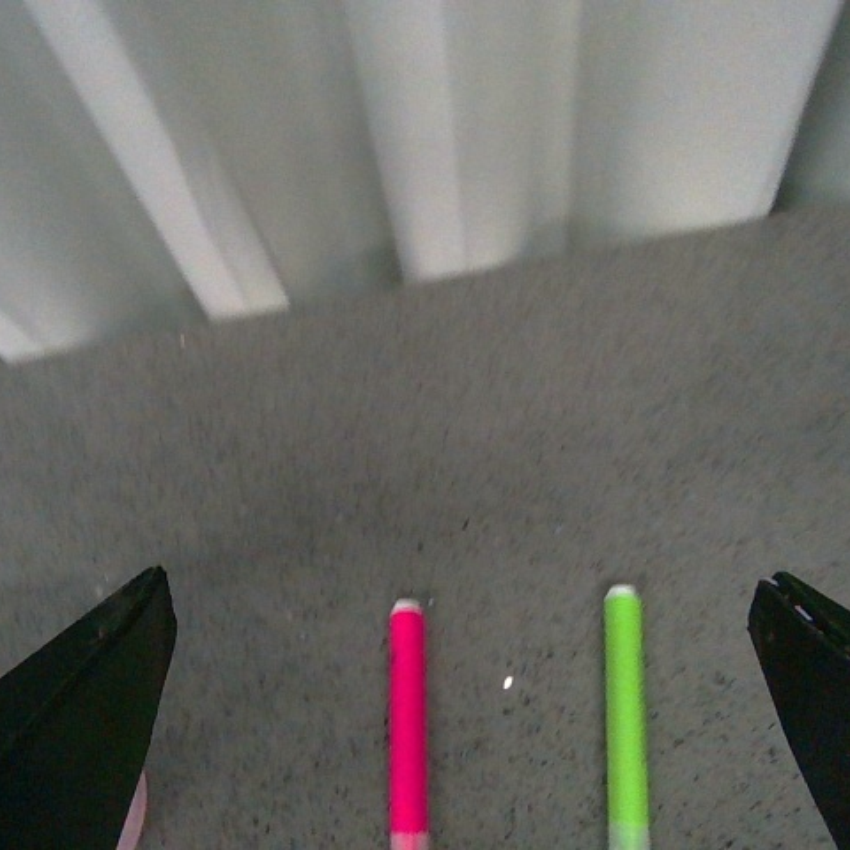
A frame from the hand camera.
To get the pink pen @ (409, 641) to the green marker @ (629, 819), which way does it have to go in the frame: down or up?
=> down
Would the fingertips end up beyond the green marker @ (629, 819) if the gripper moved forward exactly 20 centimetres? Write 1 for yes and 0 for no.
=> 1
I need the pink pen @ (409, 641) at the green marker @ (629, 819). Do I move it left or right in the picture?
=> right
